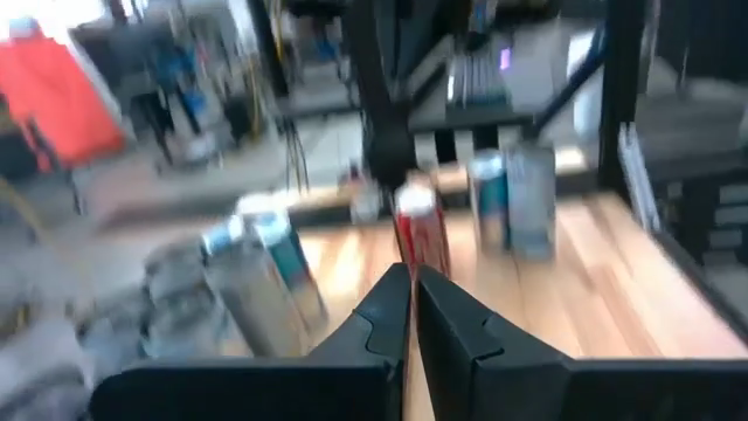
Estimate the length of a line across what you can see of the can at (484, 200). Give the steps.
Physical size ~ 4.7 cm
Endpoints: (471, 201), (507, 199)
Size in the image = sqrt((507 - 471)**2 + (201 - 199)**2) = 36 px
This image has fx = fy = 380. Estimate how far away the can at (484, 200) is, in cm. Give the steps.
Depth = focal length * physical size / size in the image = 380 * 4.7 / 36 = 49.6 cm
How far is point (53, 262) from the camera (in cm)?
287.6
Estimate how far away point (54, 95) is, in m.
4.116
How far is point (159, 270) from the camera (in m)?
0.327
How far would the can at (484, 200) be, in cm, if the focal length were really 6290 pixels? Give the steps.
Depth = focal length * physical size / size in the image = 6290 * 4.7 / 36 = 821.2 cm
